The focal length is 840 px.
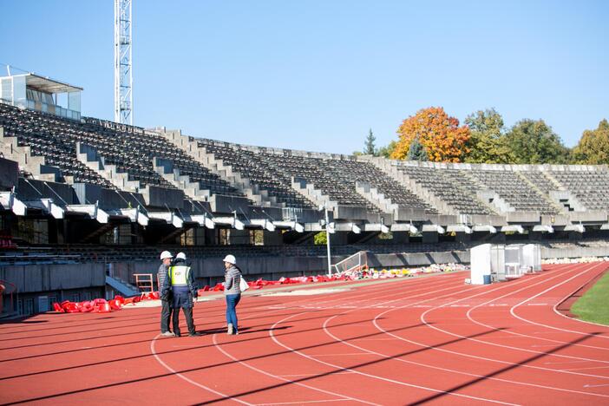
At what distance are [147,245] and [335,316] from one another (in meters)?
20.4

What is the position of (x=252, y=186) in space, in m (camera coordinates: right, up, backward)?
(-3.15, 0.98, -51.06)

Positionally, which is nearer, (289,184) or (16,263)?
(16,263)

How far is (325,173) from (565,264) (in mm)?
18932

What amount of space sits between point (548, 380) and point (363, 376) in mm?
2491

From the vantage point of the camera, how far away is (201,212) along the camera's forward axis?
41969 millimetres

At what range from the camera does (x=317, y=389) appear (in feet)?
35.0

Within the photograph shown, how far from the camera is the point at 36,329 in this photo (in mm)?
19516

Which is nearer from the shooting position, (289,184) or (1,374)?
(1,374)

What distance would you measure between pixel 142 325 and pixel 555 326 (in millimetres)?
9447

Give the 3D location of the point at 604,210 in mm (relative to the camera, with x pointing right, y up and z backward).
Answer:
(24800, -610, -69188)

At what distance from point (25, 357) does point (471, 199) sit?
5817cm

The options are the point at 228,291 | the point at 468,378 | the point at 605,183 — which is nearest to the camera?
the point at 468,378

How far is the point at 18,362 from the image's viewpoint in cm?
1349

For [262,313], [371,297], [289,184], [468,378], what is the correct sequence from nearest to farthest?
[468,378]
[262,313]
[371,297]
[289,184]

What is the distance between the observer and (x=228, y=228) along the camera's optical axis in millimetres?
47344

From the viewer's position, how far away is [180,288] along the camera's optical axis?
653 inches

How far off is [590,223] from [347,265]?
27.9 metres

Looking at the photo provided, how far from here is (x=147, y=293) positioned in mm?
30781

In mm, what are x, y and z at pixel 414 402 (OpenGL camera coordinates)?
(1285, -2341, -9789)

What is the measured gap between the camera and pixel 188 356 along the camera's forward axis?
13938mm

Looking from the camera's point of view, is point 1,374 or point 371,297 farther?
point 371,297

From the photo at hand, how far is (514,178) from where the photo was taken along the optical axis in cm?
7612
